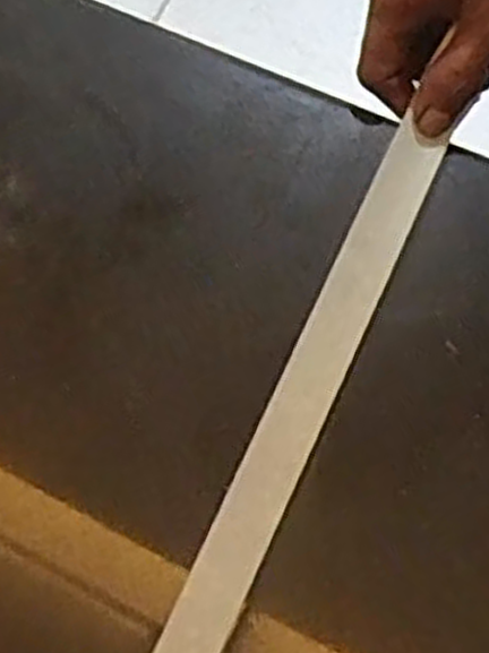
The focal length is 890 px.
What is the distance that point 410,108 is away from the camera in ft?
1.364

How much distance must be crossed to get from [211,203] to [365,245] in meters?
0.076

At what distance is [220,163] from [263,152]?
0.85 inches

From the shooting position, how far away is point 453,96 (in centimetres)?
40.3

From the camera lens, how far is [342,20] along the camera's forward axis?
1344 mm

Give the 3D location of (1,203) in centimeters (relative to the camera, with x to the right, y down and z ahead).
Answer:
(-11.8, -6.0, 42.3)

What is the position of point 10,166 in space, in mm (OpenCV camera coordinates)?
(-114, -78, 424)

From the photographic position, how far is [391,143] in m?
0.427

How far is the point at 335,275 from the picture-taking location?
0.410 meters

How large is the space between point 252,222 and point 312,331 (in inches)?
2.51

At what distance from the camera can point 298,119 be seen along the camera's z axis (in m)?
0.432

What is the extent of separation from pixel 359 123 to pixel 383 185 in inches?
1.43

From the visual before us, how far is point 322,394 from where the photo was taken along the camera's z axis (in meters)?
0.403

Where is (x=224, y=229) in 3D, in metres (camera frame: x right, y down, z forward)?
(-0.010, -0.048, 0.431)

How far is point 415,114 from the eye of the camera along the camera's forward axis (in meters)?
0.413

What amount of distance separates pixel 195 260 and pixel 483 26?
166 millimetres

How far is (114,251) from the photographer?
1.401ft

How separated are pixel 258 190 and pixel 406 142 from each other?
2.86 inches
